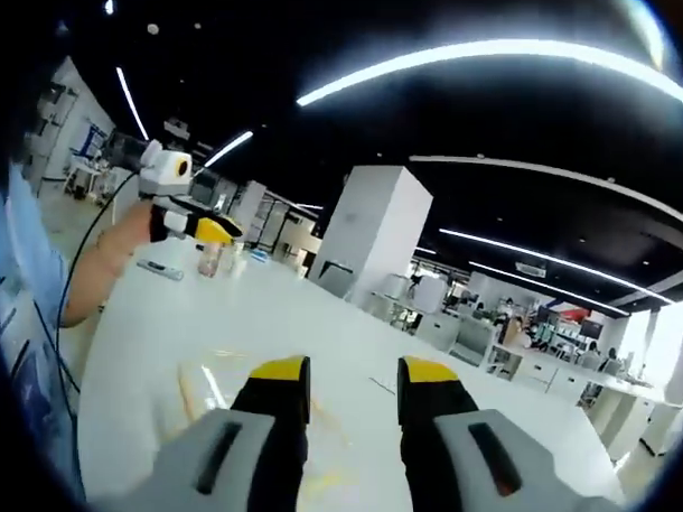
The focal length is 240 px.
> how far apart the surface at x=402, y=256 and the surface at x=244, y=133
3.70 m.
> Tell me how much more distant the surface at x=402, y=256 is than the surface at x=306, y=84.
1.26 m.
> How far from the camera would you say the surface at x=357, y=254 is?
3.31 m.
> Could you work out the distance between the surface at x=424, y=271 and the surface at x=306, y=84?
4.67 m.
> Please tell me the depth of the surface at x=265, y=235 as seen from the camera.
5.45 m.
